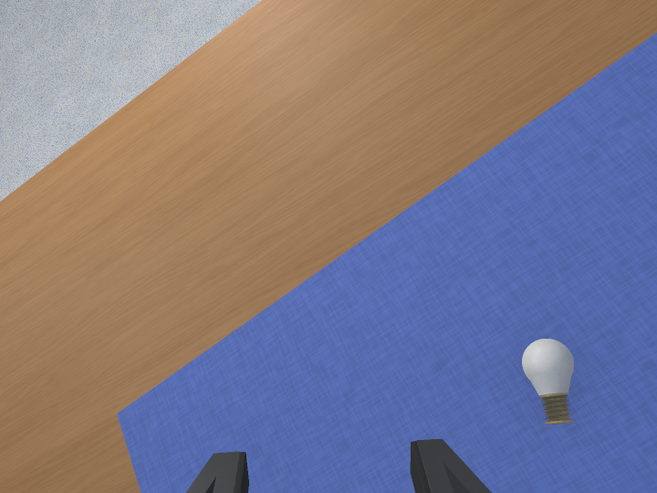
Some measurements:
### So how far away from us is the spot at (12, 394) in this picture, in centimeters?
About 57.9 cm.

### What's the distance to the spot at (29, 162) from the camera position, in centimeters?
About 182.3 cm.

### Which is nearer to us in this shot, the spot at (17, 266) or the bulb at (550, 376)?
The bulb at (550, 376).

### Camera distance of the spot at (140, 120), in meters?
About 0.613 m.

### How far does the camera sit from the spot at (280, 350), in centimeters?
About 47.1 cm.

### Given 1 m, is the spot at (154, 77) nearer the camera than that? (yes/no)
No.

